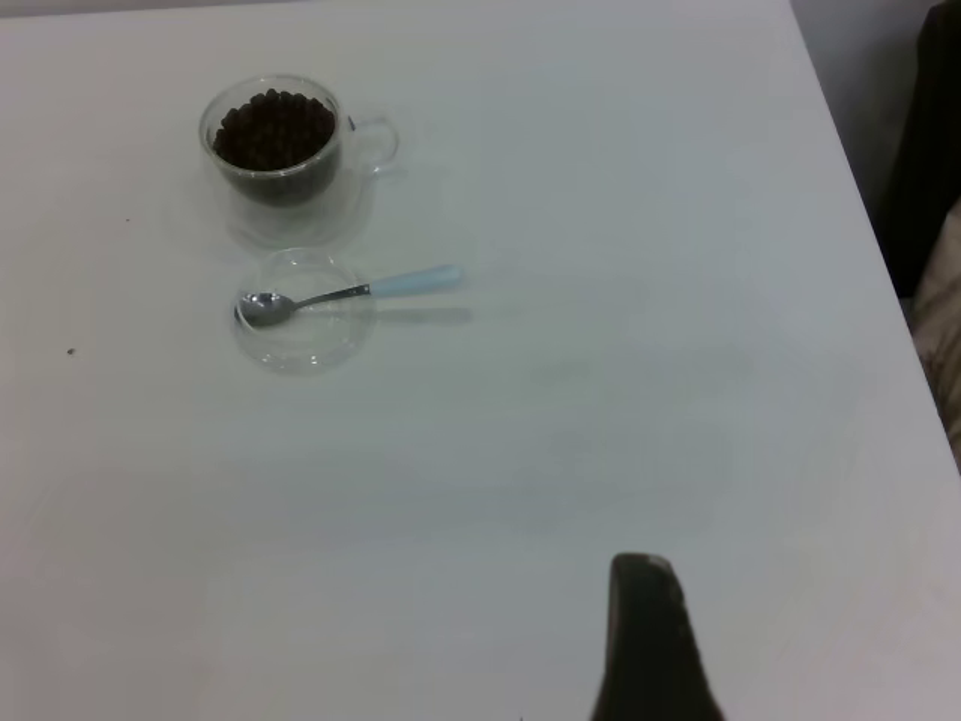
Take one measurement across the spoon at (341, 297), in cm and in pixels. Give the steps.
Physical size ≈ 14.2 cm
Opposite edges: (235, 313), (460, 281)
Apparent size = √((460 − 235)² + (313 − 281)²) = 227 px
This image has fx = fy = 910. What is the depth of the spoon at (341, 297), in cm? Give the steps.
Depth = focal length × physical size / apparent size = 910 × 14.2 / 227 = 56.9 cm
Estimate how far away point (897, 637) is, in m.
0.46
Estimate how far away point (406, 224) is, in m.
0.61
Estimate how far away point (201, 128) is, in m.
0.56
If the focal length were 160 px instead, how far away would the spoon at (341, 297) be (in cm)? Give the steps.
Depth = focal length × physical size / apparent size = 160 × 14.2 / 227 = 10.0 cm
